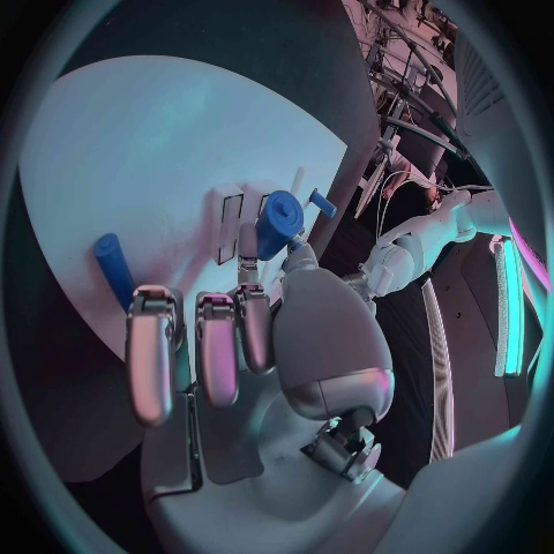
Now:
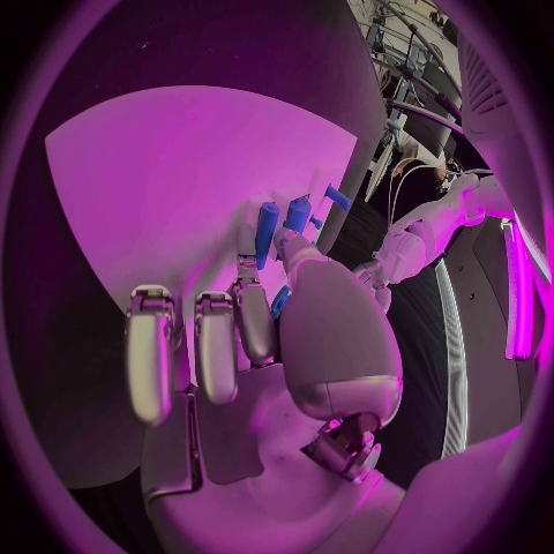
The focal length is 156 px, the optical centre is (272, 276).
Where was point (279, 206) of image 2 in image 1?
[253, 199]
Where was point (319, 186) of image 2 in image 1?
[302, 188]
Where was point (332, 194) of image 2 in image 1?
[318, 200]
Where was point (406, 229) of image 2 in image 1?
[394, 241]
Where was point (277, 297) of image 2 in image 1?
hidden
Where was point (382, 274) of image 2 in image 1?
[367, 286]
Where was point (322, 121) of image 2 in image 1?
[308, 117]
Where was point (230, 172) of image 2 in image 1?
[194, 153]
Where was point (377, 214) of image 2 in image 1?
[366, 231]
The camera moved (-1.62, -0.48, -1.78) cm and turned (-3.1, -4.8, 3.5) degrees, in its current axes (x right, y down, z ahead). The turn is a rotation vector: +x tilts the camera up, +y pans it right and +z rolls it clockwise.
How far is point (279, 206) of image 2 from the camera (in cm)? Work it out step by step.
In image 1: (253, 199)
Lens distortion: too large to triangulate
Depth by eye: about 14.1 cm
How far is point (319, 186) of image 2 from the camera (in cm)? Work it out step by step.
In image 1: (302, 188)
Lens distortion: too large to triangulate
Depth by eye: about 21.5 cm
